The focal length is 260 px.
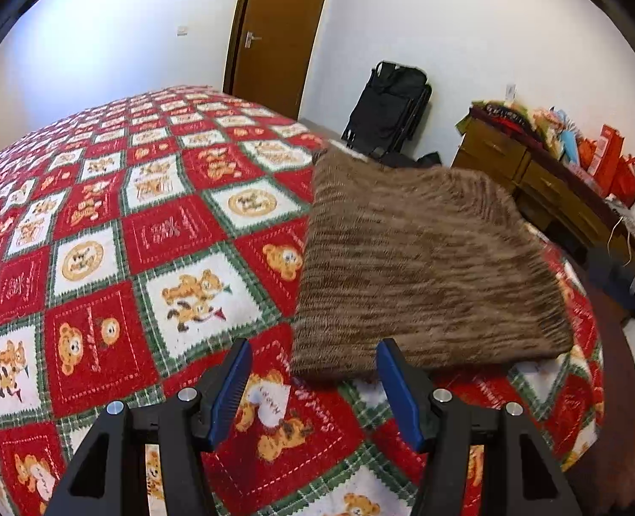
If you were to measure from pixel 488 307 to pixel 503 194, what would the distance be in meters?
0.12

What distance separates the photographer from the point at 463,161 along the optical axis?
1.01 m

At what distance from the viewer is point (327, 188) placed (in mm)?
200

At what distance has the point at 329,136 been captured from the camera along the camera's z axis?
7.964ft

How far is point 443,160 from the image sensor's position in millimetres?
1612

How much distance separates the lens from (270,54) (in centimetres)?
186.4

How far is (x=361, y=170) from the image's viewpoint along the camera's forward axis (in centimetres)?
25.3

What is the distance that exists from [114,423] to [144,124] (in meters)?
0.67

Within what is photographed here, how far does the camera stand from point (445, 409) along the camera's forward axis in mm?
63

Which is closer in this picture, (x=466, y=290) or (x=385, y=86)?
(x=466, y=290)

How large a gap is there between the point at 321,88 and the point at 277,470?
286.3cm

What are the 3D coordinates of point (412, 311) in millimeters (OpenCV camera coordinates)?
(58, 32, 148)

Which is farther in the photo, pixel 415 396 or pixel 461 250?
pixel 461 250

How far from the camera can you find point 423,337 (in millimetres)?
138

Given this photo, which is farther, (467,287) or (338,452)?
(467,287)

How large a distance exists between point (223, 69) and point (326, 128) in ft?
3.91

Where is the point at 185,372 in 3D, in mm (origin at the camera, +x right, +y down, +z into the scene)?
(-80, 68, 133)
